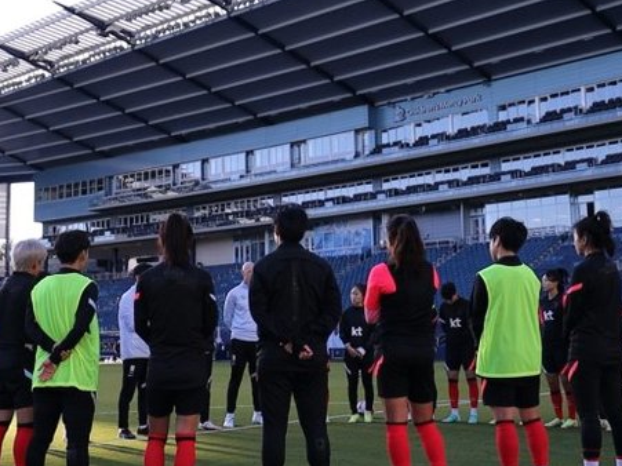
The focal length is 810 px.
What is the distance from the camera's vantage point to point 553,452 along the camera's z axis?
8.10 metres

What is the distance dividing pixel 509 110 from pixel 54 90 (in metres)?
27.3

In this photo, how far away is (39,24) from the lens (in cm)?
4304

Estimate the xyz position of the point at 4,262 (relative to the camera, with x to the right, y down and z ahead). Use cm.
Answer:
(-2819, 273, 7506)

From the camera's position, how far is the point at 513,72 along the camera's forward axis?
43424mm

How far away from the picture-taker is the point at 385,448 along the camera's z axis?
859 centimetres

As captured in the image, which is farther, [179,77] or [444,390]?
[179,77]

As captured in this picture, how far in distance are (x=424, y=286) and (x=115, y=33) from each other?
132 ft

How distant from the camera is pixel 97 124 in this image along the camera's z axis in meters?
55.2

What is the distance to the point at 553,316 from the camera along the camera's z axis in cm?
1068

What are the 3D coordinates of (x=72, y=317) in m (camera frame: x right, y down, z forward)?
(-1.67, 0.59, 5.70)

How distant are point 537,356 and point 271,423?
6.80 ft

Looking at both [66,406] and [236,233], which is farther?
[236,233]

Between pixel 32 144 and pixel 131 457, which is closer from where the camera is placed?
pixel 131 457

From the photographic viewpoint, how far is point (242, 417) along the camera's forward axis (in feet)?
39.8

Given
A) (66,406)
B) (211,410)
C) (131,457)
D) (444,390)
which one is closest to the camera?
(66,406)

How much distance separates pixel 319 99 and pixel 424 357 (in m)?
43.9

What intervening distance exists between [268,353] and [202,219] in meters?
53.0

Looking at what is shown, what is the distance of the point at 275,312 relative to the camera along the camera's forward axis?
18.1 feet

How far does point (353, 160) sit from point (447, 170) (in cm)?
569

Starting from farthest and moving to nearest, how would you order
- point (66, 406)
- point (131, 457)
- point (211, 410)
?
point (211, 410) → point (131, 457) → point (66, 406)

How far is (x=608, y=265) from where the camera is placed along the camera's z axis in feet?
21.0

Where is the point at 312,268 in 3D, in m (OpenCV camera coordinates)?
(0.01, 0.24, 5.59)
